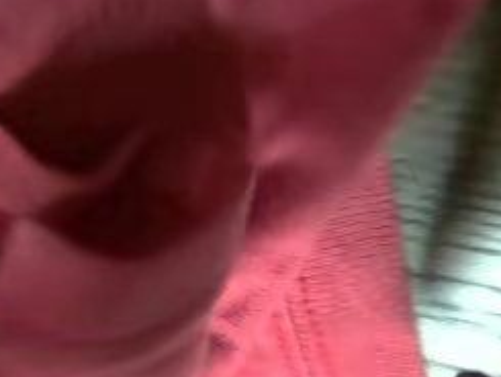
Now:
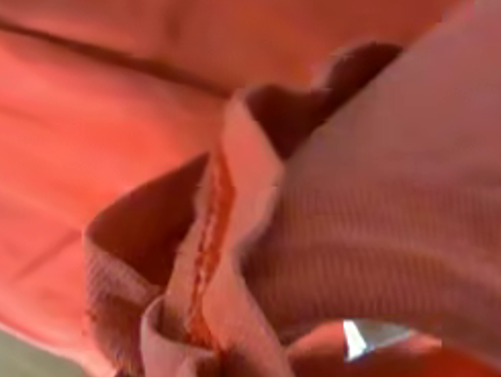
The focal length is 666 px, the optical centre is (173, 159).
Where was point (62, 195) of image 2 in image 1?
out of view
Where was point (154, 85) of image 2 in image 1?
out of view
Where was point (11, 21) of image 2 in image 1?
out of view
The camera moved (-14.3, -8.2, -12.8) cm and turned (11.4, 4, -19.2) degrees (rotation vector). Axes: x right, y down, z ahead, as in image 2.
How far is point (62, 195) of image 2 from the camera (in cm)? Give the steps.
In image 1: out of view, so can't triangulate
Estimated depth ≈ 25.0 cm
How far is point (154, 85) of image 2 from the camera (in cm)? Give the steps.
In image 1: out of view, so can't triangulate
Estimated depth ≈ 22.6 cm
